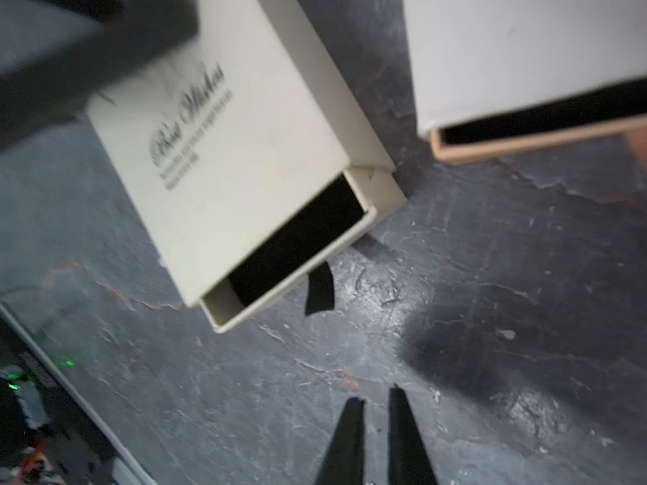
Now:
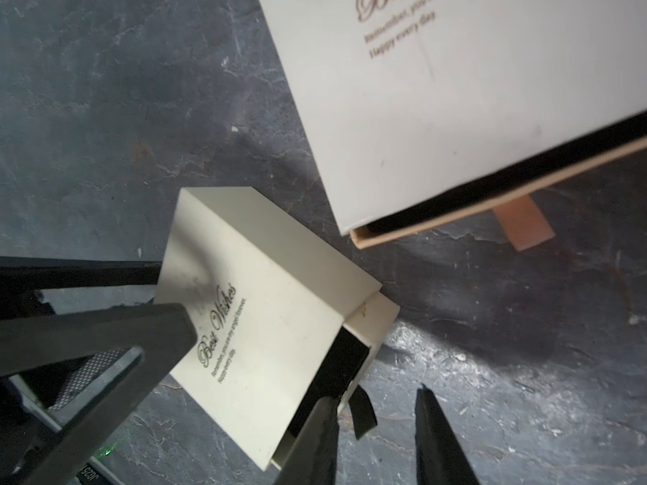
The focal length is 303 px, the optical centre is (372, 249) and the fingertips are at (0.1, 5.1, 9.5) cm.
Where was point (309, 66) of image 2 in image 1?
out of view
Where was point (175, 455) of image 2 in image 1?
[142, 379]
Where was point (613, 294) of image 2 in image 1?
out of view
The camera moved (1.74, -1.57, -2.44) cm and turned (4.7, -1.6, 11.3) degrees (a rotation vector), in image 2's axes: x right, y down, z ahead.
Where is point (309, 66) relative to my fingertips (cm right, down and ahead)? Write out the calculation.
Same point in image 1: out of view, so can't triangulate
Depth ≈ 8.7 cm
Right of the camera ≈ -1.8 cm
Down from the camera ≈ -4.9 cm
From the fingertips = (right, down, depth) - fingertips = (-1.8, -4.9, 8.7) - (0.1, 5.1, 9.5) = (-1.9, -10.0, -0.8) cm
If I closed now, would that point be between the fingertips? no
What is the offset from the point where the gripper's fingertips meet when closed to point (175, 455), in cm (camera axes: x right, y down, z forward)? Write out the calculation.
Same point in image 1: (142, 379)
Lens distortion: small
With the camera's turn undone = (142, 379) rotated by (-4.7, 1.6, -11.3) degrees = (178, 450)
Disparity in y = 450 - 455 = -5 px, too small to triangulate
Depth ≈ 21.4 cm
Right of the camera ≈ -14.0 cm
Down from the camera ≈ 13.6 cm
From the fingertips = (right, down, depth) - fingertips = (-14.0, 13.6, 21.4) - (0.1, 5.1, 9.5) = (-14.1, 8.5, 11.9) cm
If I closed now, would that point be between the fingertips? no
